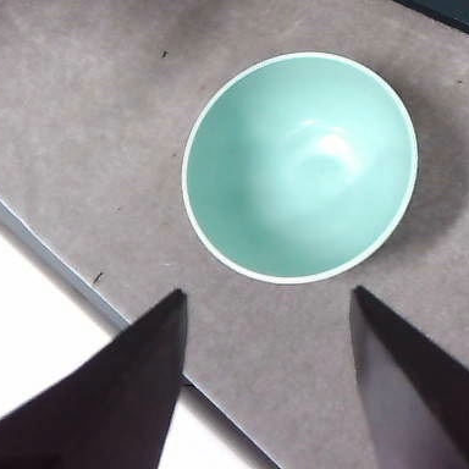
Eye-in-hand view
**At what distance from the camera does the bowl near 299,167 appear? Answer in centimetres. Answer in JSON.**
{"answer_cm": 32.9}

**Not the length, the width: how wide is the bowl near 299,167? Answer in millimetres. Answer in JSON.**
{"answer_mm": 124}

